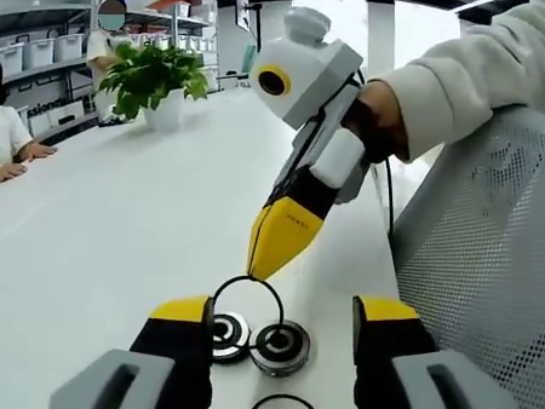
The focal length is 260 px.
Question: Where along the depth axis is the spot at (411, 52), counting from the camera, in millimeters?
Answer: 4008mm

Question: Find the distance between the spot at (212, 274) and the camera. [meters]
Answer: 0.239m

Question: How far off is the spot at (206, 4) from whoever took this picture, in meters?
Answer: 3.154m

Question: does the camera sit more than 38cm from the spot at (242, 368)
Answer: no

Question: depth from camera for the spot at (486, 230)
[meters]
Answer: 0.157m

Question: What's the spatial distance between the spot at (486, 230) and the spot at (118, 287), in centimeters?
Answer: 34.6cm

